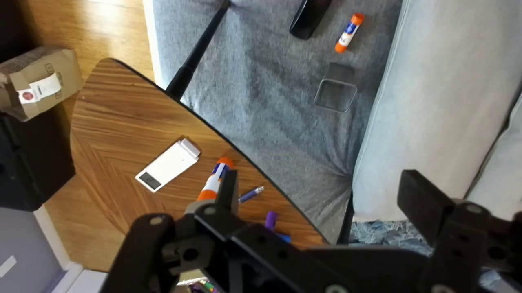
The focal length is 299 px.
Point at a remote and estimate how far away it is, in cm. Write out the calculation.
Position in the image: (168, 165)
Edges: (160, 155), (177, 175)
Span in pixels = √((177 - 160)² + (175 - 155)²) = 26 px
Actual span ≈ 4.5 cm
Distance from the camera = focal length × actual span / span in pixels = 299 × 4.5 / 26 = 51.8 cm
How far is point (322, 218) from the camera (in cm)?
115.7
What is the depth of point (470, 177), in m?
0.78
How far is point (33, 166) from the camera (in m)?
1.55
